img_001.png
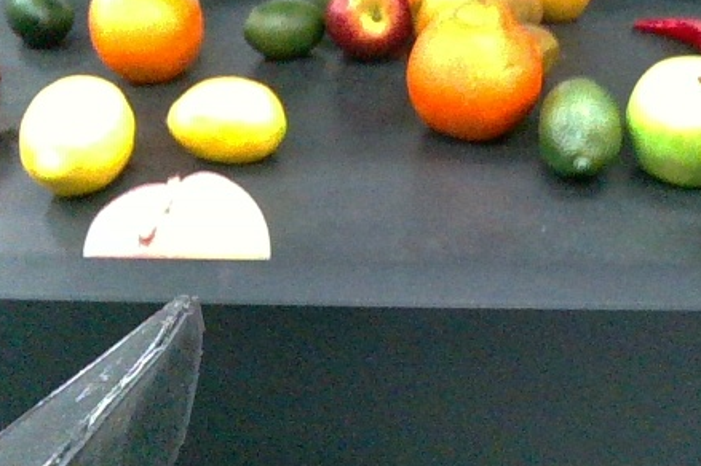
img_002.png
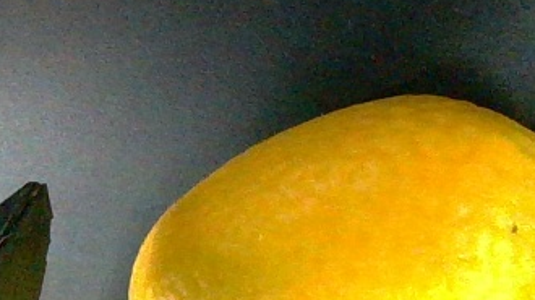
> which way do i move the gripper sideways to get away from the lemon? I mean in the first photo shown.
right
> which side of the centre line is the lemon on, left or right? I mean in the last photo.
right
